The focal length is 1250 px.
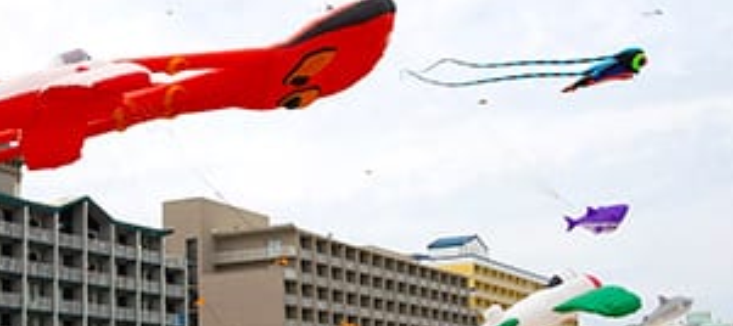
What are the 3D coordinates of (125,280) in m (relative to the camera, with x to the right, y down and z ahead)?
(-13.57, 6.64, 70.11)

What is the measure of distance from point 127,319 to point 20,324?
870 cm

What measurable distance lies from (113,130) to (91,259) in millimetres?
60592

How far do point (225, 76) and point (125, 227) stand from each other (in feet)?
207

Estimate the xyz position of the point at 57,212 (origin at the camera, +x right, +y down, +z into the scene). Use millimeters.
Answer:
(-16277, 2629, 65574)

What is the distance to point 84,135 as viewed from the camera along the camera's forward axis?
9433 mm

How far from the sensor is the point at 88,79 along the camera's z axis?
912 centimetres

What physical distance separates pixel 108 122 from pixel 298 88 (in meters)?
1.48

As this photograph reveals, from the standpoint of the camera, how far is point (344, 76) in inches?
369

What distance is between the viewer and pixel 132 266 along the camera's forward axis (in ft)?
233

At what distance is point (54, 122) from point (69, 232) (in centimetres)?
5951

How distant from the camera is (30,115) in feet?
30.4

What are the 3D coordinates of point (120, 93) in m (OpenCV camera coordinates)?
(-1.82, -0.51, 9.26)

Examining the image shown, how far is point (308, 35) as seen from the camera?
9.06 meters

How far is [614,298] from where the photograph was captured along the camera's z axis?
24.3 meters

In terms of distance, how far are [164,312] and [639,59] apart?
194 ft

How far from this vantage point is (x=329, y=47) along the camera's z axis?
29.8ft

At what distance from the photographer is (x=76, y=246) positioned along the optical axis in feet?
218
